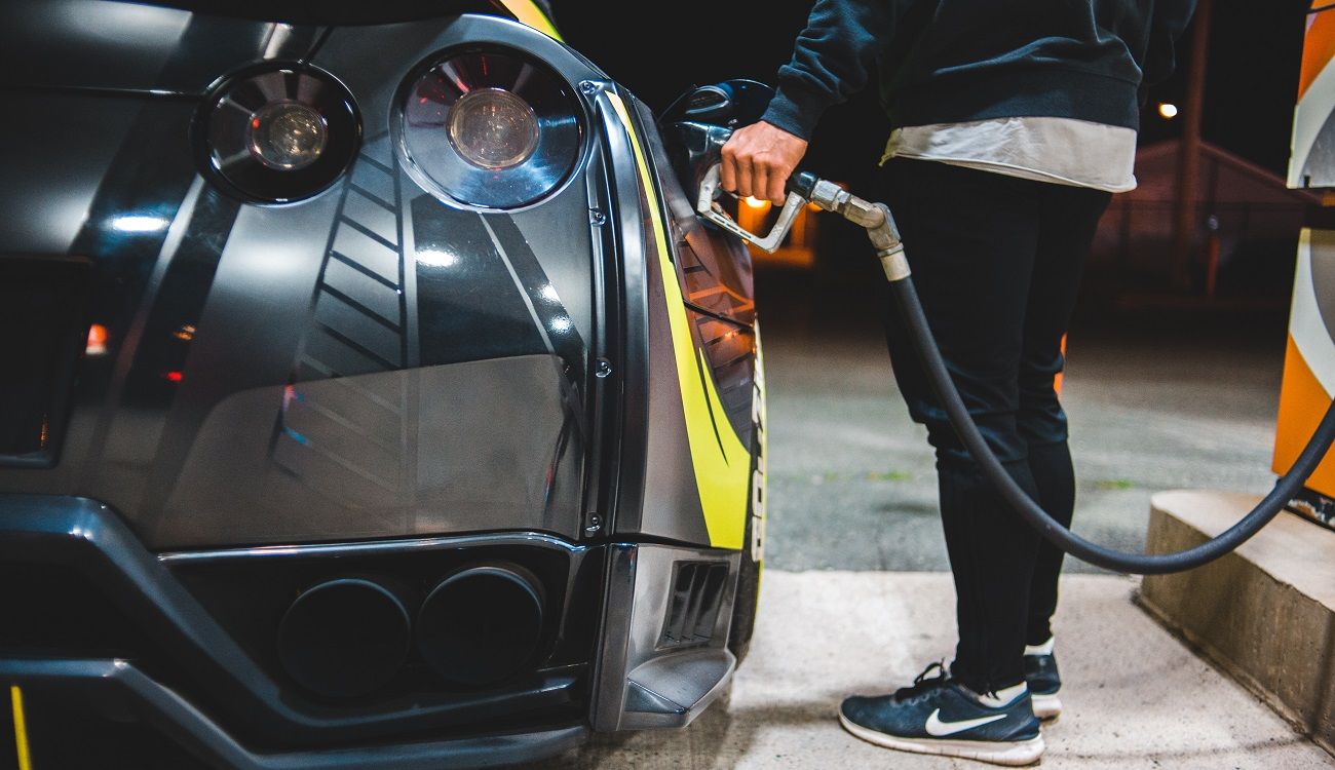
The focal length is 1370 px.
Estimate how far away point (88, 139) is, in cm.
138.7
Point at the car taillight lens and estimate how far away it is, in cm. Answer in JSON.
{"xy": [489, 128], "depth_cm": 145.0}
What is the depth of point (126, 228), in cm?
137.8
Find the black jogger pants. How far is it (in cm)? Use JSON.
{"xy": [1001, 383], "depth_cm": 178.1}
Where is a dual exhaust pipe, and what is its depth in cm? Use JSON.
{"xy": [390, 628], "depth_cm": 140.2}
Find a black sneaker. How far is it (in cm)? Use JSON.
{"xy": [948, 720], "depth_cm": 183.9}
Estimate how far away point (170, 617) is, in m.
1.350
